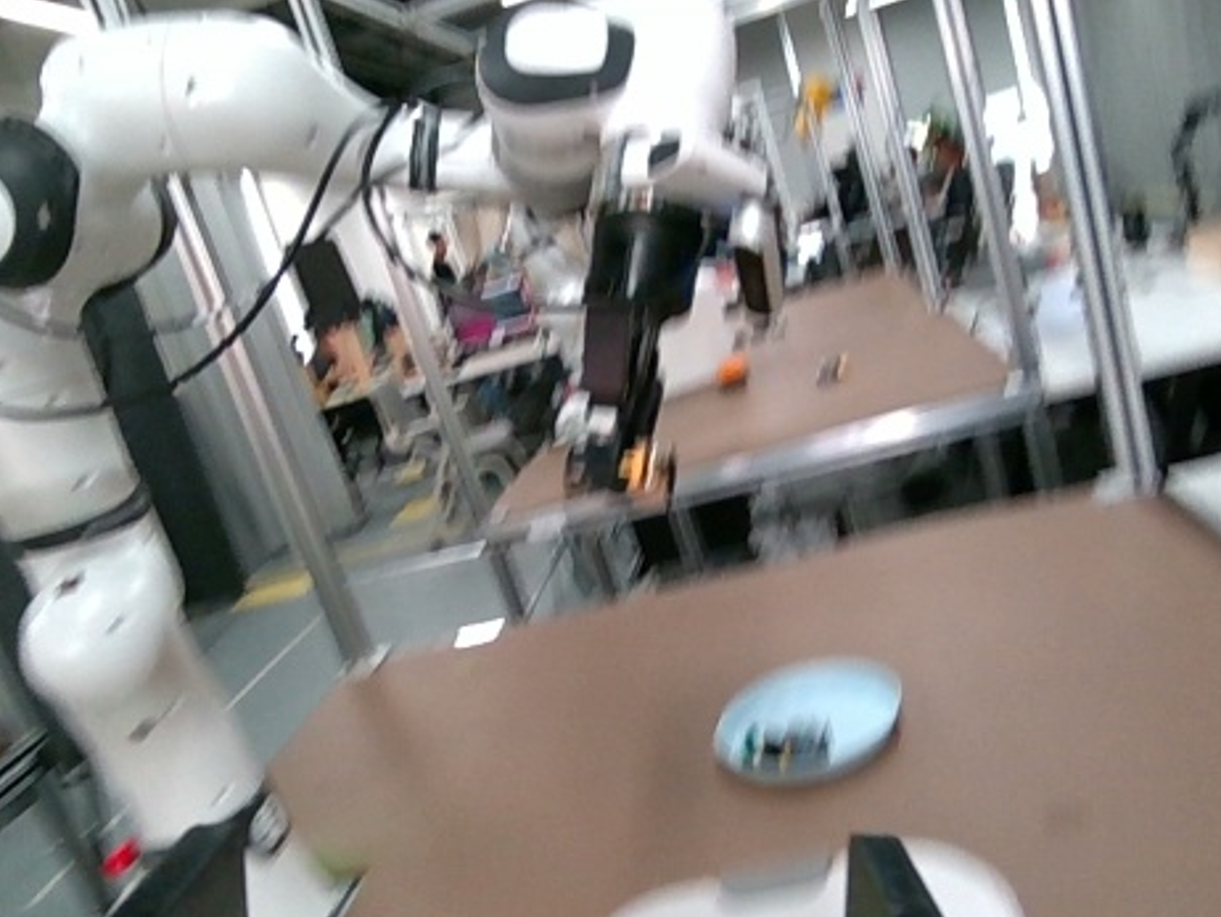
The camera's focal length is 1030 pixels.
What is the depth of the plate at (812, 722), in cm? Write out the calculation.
Physical size ≈ 17.4 cm
Opposite edges: (718, 729), (897, 716)
Apparent size = √((897 - 718)² + (729 - 716)²) = 179 px
Distance from the camera = focal length × physical size / apparent size = 1030 × 17.4 / 179 = 100.1 cm
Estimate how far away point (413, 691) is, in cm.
142.8
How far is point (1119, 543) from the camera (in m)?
1.208
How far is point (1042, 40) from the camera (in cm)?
122.2
